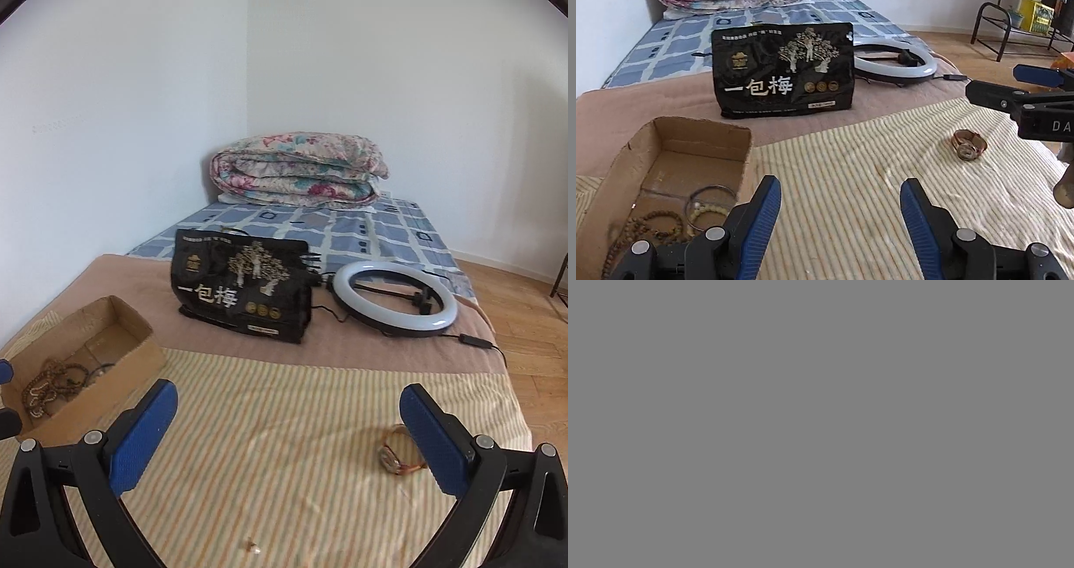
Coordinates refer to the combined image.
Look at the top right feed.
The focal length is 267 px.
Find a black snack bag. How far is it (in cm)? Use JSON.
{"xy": [784, 71], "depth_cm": 42.8}
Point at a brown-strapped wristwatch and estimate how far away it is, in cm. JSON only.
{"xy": [969, 145], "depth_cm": 38.7}
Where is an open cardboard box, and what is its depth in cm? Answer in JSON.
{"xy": [622, 170], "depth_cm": 24.9}
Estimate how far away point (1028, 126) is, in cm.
12.3
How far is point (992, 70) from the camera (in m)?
1.546
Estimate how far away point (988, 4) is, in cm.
164.8
